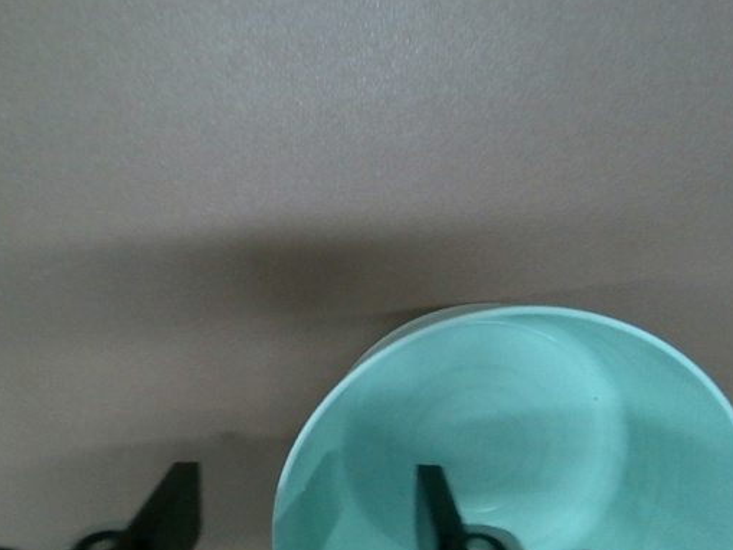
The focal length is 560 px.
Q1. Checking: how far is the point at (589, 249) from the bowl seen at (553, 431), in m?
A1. Roughly 0.058 m in a straight line.

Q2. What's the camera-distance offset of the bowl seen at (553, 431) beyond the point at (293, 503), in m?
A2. Depth difference is 0.028 m.

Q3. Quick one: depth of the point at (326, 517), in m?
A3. Looks like 0.170 m.

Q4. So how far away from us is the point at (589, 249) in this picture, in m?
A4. I'd estimate 0.168 m.

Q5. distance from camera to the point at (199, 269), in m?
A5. It's about 0.164 m away.

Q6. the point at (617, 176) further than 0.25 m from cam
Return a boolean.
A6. false

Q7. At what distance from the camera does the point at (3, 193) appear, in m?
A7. Somewhere near 0.157 m.

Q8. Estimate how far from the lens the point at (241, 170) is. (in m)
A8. About 0.159 m.

